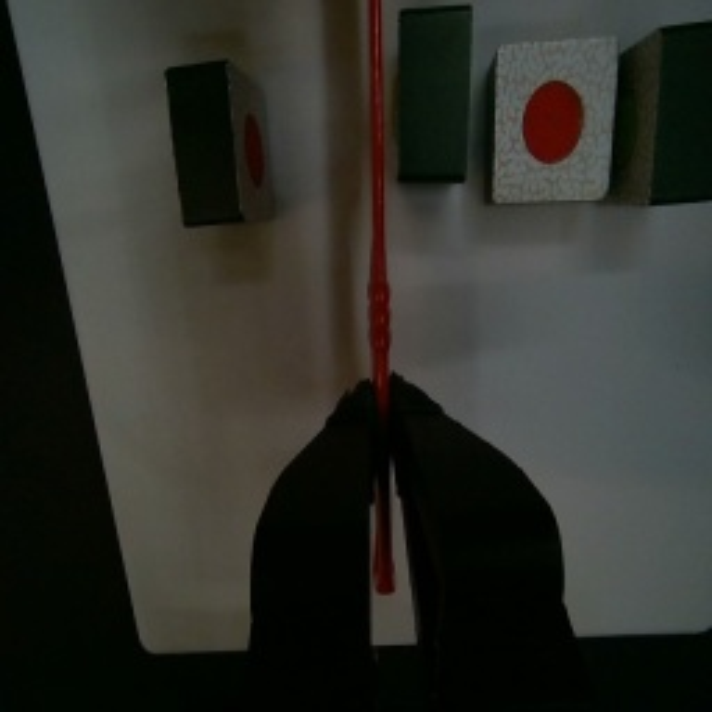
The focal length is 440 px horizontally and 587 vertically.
**Say the depth of the spot at 101,604.**
Maybe 0.224 metres.

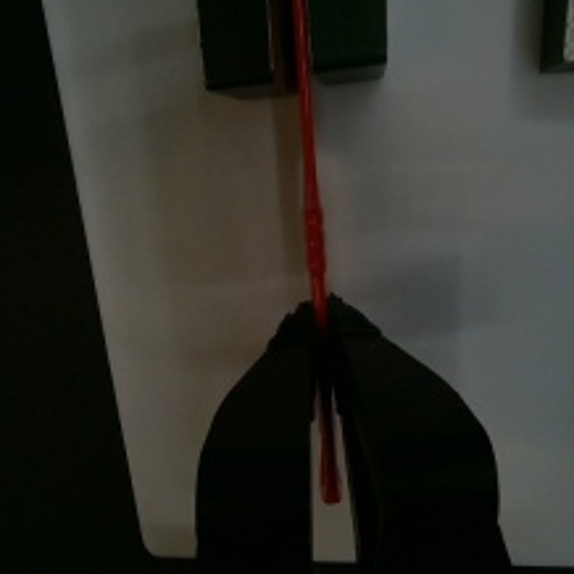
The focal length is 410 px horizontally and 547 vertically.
**Say the depth of the spot at 25,69.**
Maybe 0.164 metres.

